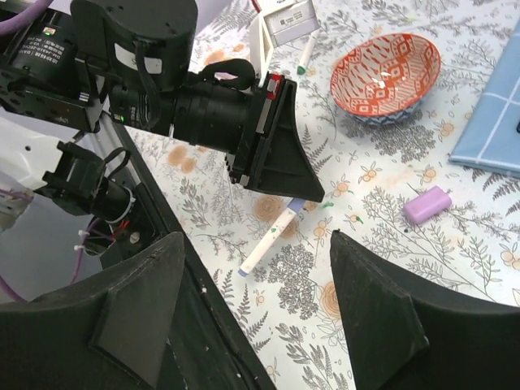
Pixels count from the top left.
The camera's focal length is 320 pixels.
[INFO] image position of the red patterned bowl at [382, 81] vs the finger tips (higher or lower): higher
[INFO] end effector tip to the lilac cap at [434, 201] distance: 0.234 m
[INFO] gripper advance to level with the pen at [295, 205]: 0.129 m
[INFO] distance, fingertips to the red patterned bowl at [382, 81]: 0.341 m
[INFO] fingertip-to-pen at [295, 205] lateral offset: 0.037 m right
